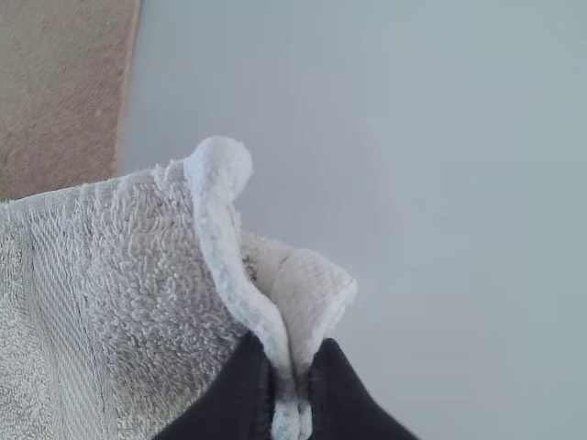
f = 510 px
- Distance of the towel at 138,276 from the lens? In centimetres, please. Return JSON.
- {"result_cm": 11.0}
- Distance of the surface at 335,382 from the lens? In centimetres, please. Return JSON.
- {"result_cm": 6.9}
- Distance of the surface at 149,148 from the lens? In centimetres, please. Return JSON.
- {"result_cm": 15.9}
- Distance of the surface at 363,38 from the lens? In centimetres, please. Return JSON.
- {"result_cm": 14.7}
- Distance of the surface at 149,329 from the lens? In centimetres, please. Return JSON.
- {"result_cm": 11.3}
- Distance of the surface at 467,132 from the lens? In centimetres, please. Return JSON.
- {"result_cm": 13.6}
